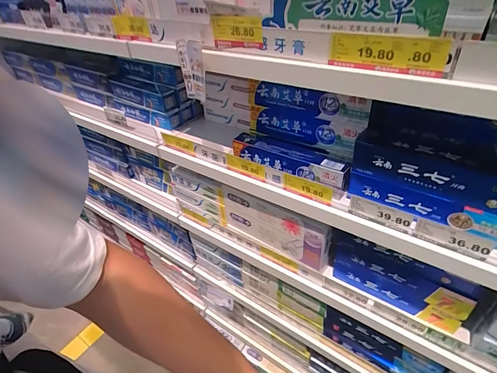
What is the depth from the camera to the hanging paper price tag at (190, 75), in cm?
48.9
